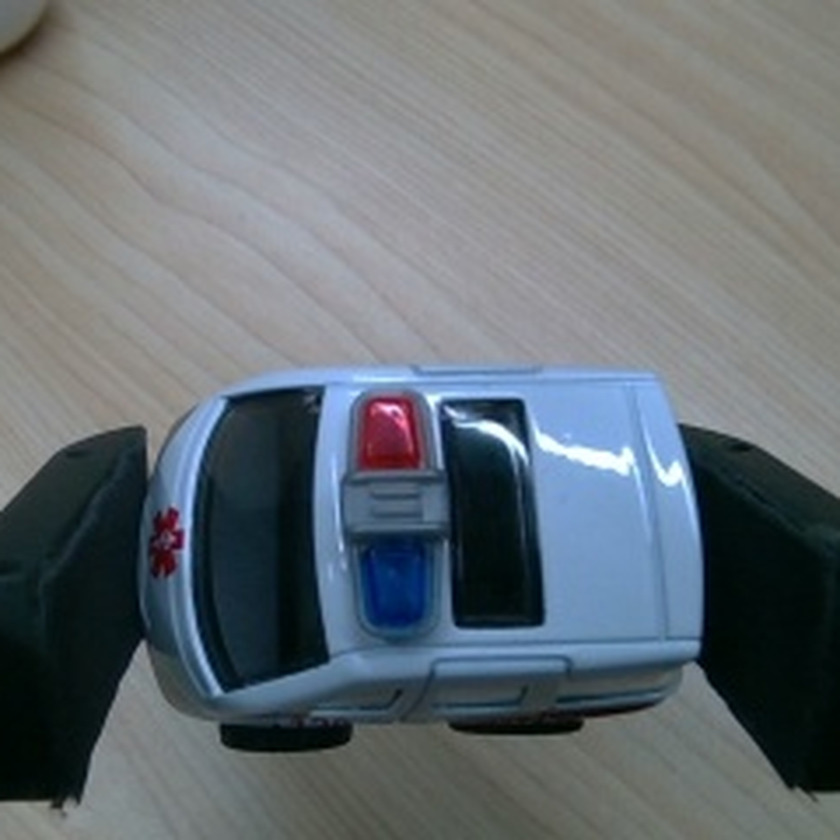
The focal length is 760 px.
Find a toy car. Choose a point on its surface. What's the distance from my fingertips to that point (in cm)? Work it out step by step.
Where the fingertips would meet: at (391, 465), depth: about 11.2 cm
Toy car: at (421, 558), depth: about 7.6 cm
Forward = object depth - fingertip depth = 7.6 - 11.2 = -3.6 cm
Right of the fingertips: about 0.0 cm
Down from the fingertips: about 0.7 cm
Total distance = sqrt(forward^2 + right^2 + down^2) = sqrt((-3.6)^2 + 0.0^2 + 0.7^2) = 3.7 cm
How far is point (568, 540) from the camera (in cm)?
7.7
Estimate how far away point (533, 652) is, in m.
0.07
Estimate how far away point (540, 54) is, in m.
0.23
